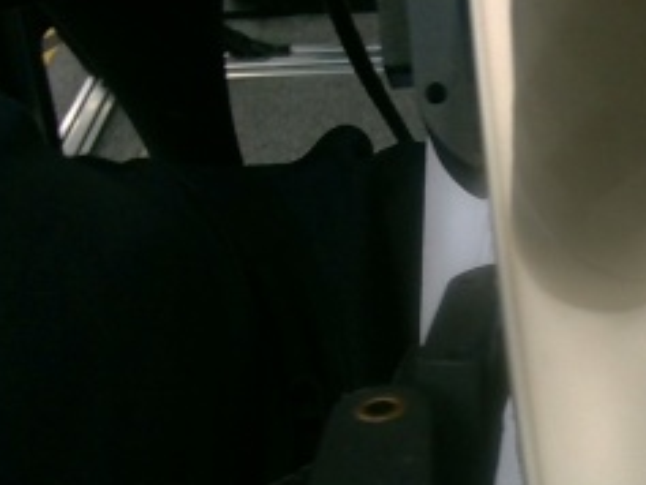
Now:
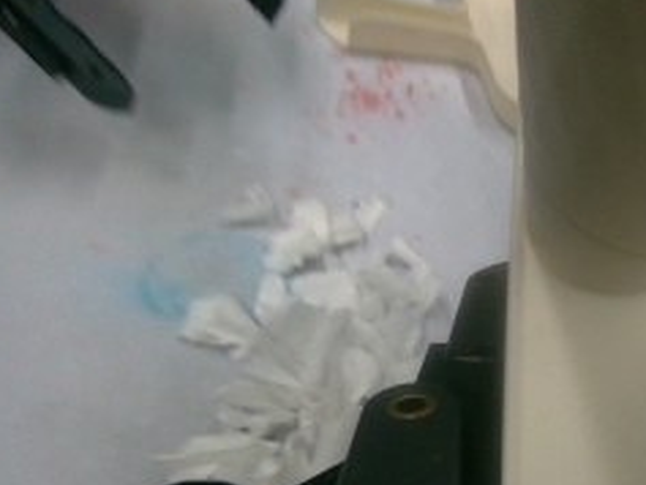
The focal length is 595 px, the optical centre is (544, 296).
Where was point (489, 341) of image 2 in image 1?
on the gripper
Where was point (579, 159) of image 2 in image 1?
moved
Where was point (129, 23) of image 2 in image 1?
out of view
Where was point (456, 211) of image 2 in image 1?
out of view
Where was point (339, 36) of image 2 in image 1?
out of view
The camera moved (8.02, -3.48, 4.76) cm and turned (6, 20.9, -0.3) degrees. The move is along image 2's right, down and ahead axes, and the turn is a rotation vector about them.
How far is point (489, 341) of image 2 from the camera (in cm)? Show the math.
Same point in image 1: it moves with the camera, so can't triangulate
Depth ≈ 8.8 cm
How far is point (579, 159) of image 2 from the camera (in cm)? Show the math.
Same point in image 1: it moved, so can't triangulate
Depth ≈ 7.3 cm
